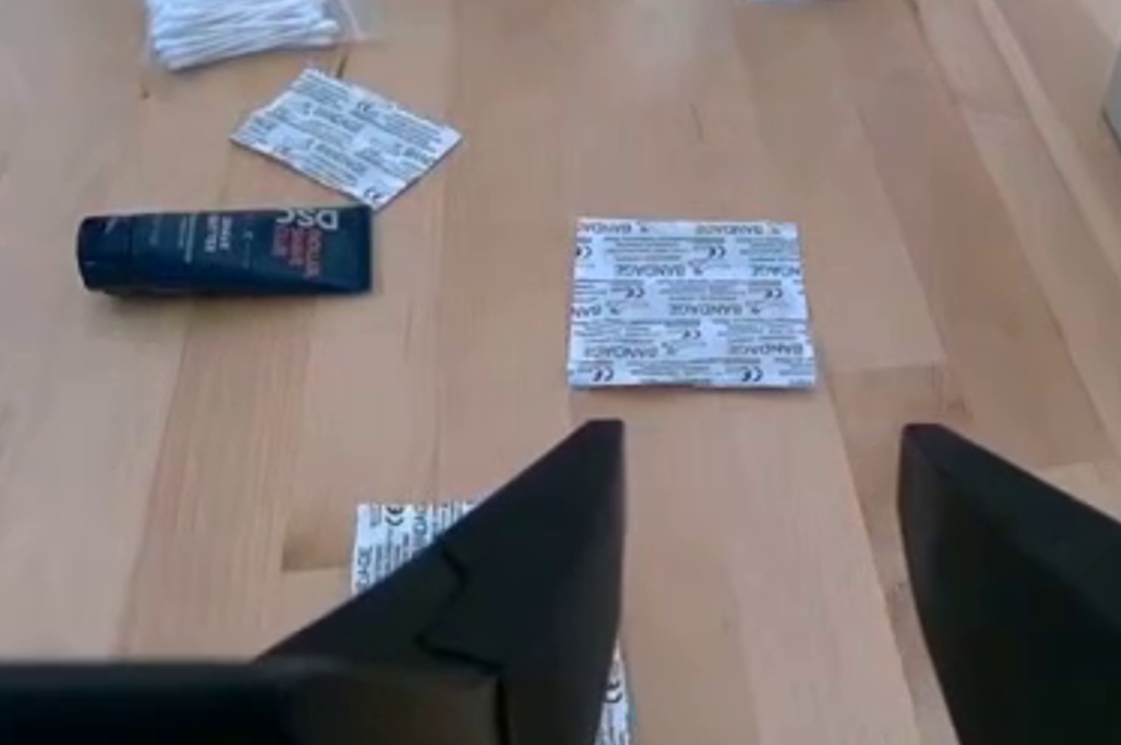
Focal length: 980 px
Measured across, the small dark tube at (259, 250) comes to 3.2 cm.
